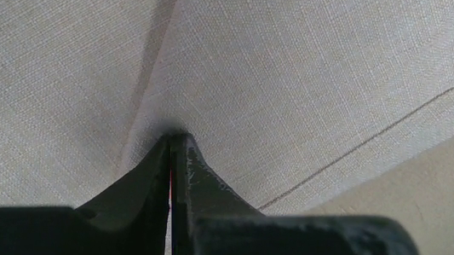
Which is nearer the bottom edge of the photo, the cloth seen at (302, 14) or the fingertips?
The fingertips

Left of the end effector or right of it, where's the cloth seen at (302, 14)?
Right

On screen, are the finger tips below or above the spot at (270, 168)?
Above

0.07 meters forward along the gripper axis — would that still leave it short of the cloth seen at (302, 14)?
No

